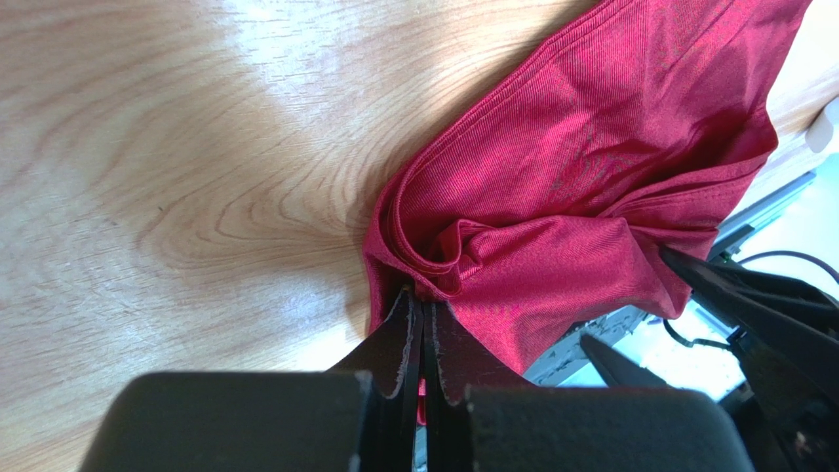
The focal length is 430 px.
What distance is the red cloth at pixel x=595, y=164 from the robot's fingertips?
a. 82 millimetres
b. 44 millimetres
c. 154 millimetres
a
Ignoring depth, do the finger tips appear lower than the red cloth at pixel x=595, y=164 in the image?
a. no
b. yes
b
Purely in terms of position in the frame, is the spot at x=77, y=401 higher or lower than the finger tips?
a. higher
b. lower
b
